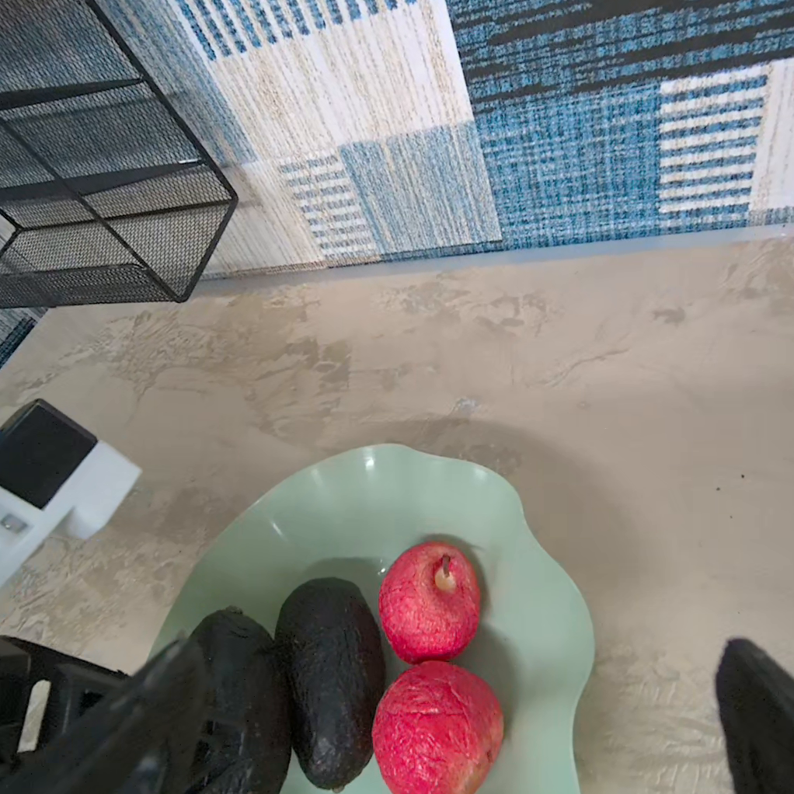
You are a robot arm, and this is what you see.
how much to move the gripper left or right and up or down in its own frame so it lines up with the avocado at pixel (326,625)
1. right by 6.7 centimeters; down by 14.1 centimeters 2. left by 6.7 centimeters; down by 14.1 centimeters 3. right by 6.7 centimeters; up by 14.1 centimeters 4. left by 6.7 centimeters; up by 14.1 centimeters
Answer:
2
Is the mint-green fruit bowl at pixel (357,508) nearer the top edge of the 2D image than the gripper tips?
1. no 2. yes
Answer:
2
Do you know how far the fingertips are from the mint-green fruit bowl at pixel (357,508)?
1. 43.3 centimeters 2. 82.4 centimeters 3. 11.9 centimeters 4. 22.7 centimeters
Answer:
4
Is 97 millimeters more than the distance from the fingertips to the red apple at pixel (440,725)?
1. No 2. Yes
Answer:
1
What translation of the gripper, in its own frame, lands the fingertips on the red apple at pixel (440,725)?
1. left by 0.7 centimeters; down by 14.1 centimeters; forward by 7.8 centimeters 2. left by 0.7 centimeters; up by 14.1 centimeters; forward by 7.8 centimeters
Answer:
1
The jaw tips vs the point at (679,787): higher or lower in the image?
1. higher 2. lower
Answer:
1
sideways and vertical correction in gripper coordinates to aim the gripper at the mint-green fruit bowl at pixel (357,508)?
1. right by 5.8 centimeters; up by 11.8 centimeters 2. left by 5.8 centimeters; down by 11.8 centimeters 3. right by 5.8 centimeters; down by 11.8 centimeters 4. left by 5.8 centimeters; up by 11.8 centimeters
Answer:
2
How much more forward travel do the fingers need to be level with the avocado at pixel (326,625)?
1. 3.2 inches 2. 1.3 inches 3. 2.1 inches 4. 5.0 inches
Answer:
4
